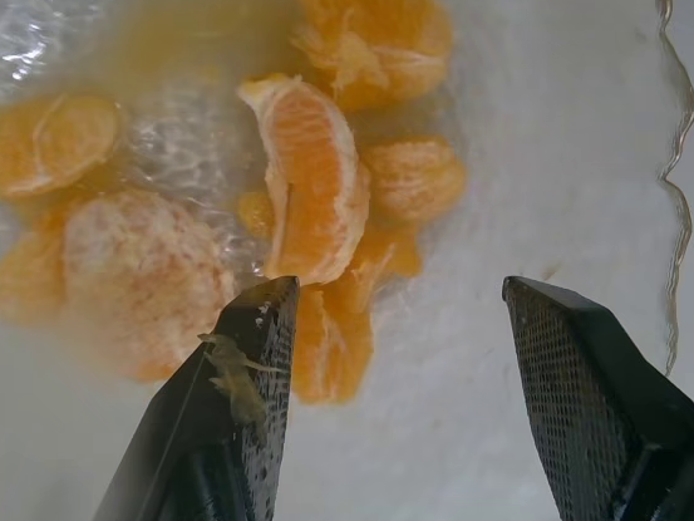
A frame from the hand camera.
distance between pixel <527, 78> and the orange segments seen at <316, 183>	7.6 cm
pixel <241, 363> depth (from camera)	7.0 cm
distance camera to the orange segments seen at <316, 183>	12.3 cm
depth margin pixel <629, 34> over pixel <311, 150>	2.8 cm
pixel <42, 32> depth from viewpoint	12.0 cm
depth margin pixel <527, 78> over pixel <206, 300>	2.1 cm
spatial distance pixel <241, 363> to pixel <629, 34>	15.4 cm
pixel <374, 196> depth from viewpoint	13.2 cm
